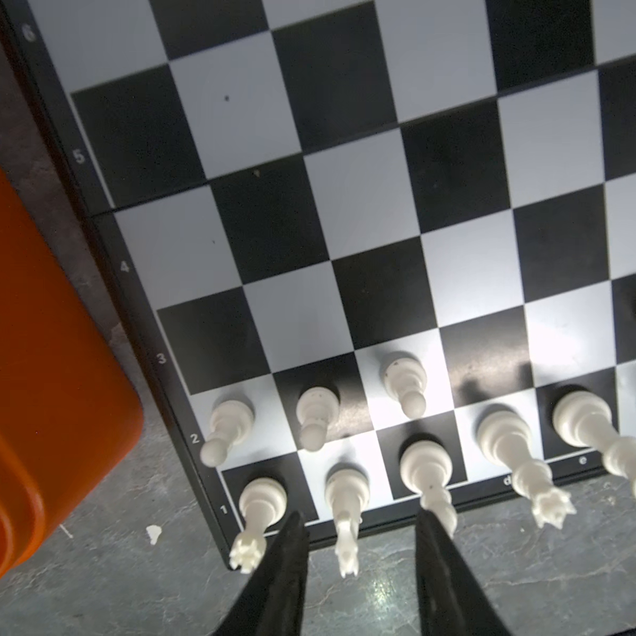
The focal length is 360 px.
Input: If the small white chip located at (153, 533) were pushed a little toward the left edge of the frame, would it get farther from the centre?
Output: yes
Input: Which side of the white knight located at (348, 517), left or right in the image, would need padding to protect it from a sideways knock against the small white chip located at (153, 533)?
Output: left
